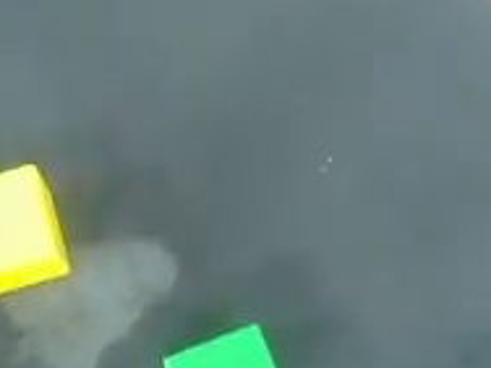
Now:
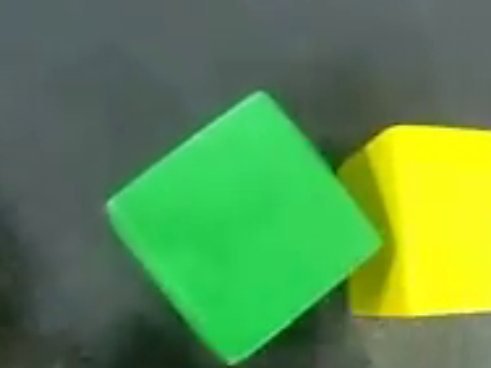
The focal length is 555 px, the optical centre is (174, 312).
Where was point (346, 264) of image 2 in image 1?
out of view
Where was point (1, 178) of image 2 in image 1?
out of view
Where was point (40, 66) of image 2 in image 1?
out of view
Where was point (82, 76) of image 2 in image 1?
out of view
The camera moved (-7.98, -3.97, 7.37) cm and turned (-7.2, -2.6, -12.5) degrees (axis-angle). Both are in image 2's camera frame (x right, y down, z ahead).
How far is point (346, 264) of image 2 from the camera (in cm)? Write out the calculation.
Same point in image 1: out of view, so can't triangulate
Depth: about 7.4 cm
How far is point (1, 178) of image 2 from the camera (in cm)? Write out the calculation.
Same point in image 1: out of view, so can't triangulate
Depth: about 10.3 cm
